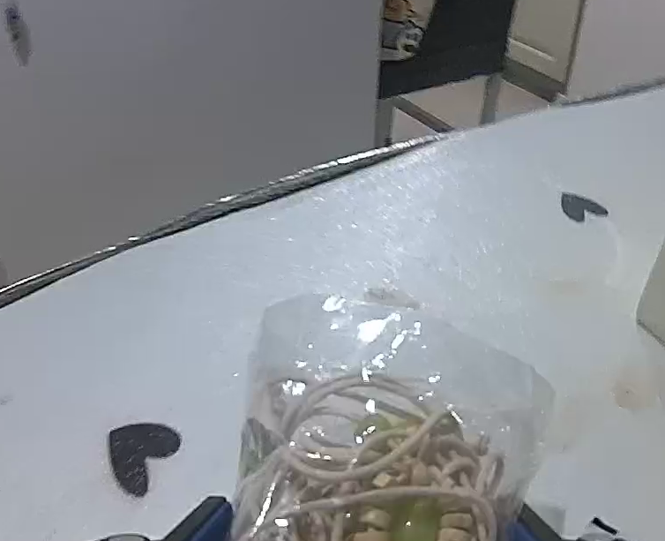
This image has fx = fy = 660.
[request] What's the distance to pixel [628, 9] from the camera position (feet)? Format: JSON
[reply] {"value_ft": 5.6}
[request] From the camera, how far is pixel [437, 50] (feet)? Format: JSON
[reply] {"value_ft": 4.0}
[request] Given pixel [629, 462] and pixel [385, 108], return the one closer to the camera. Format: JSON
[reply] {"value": "pixel [629, 462]"}
